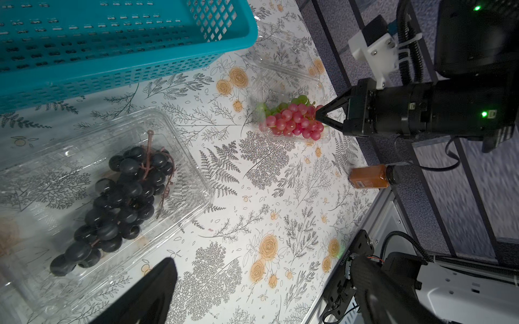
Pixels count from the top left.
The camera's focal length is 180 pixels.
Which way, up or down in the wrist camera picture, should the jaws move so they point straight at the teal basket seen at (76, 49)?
Up

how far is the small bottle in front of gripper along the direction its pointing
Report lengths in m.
0.304 m

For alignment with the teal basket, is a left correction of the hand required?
Yes

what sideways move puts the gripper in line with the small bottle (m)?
0.275 m right

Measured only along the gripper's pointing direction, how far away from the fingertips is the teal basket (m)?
0.201 m

